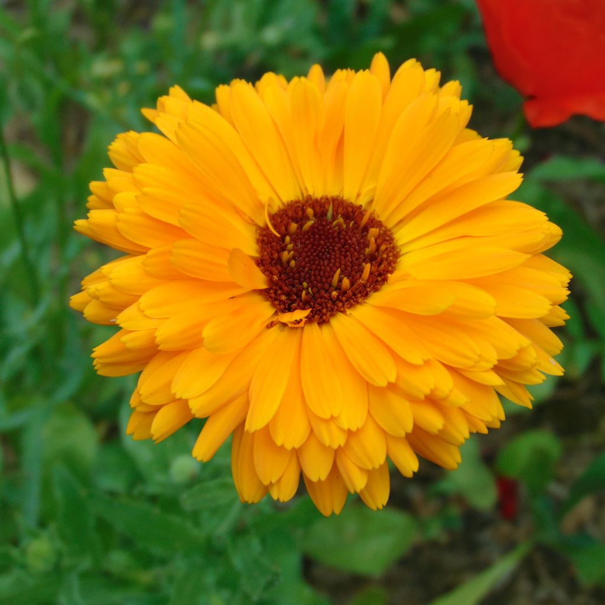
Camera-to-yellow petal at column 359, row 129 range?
About 0.149 metres.

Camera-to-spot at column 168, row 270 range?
About 0.136 metres.

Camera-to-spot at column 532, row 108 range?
About 0.152 metres.

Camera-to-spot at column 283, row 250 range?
About 0.155 metres.

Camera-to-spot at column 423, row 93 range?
About 0.143 metres.

